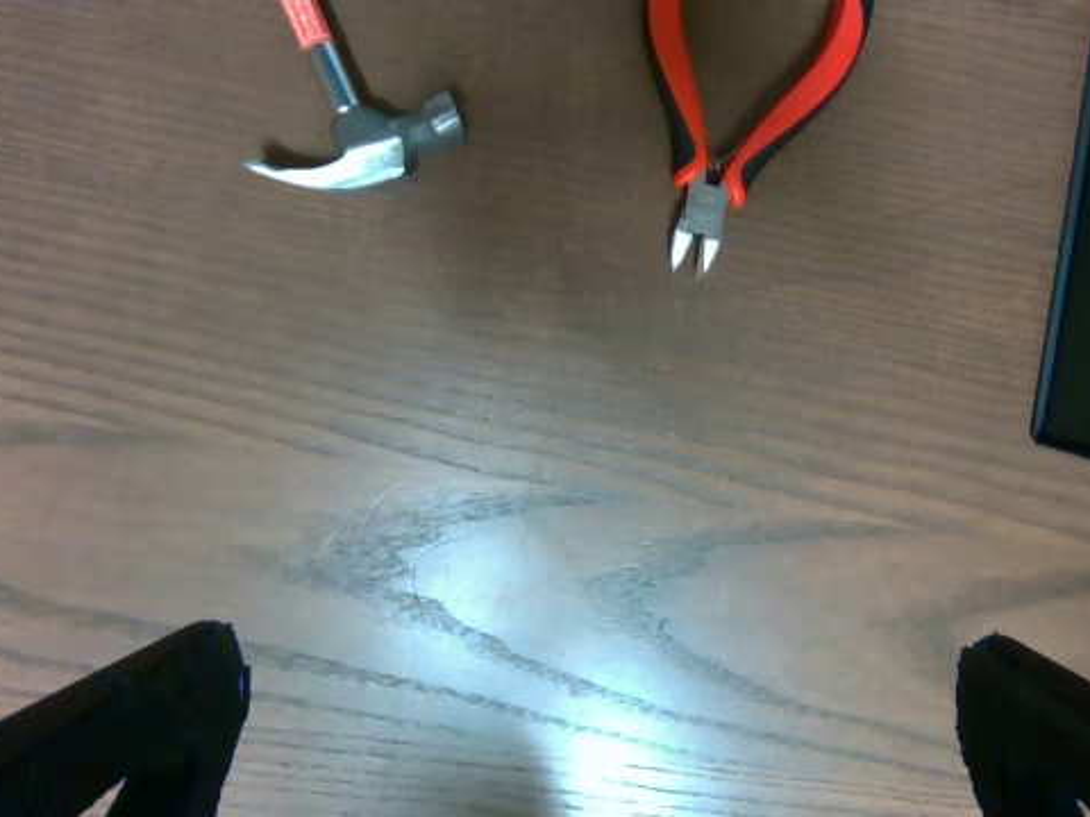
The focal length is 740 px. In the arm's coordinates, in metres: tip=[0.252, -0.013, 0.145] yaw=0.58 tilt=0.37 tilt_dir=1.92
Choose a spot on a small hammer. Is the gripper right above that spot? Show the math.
Small hammer: pixel (382, 139)
Going straight down, the gripper lands at: (565, 463)
Error right in the image ≈ -0.057 m
Error up in the image ≈ 0.102 m
Image right, in the arm's axes = (cos(yaw), sin(yaw)) = (cos(0.58), sin(0.58)) = (0.836, 0.548)
Image up, in the arm's axes = (-sin(yaw), cos(yaw)) = (-0.548, 0.836)
Move = error right · image right + error up · image up = -0.057 · (0.836, 0.548) + 0.102 · (-0.548, 0.836) = (-0.104, 0.054) m
Target = tip + move = (0.252, -0.013) + (-0.104, 0.054) = (0.148, 0.041) m
Distance to move = √((-0.104)² + 0.054²) = 0.117 m
Lined up (within 0.02 m)? 0.117 ≥ 0.02, so no
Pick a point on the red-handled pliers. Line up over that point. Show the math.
Red-handled pliers: pixel (716, 178)
Going straight down, the gripper lands at: (565, 463)
Error right in the image ≈ 0.047 m
Error up in the image ≈ 0.094 m
Image right, in the arm's axes = (cos(yaw), sin(yaw)) = (cos(0.58), sin(0.58)) = (0.836, 0.548)
Image up, in the arm's axes = (-sin(yaw), cos(yaw)) = (-0.548, 0.836)
Move = error right · image right + error up · image up = 0.047 · (0.836, 0.548) + 0.094 · (-0.548, 0.836) = (-0.012, 0.104) m
Target = tip + move = (0.252, -0.013) + (-0.012, 0.104) = (0.240, 0.091) m
Distance to move = √((-0.012)² + 0.104²) = 0.105 m
Lined up to begin with (within 0.02 m)? 0.105 ≥ 0.02, so no
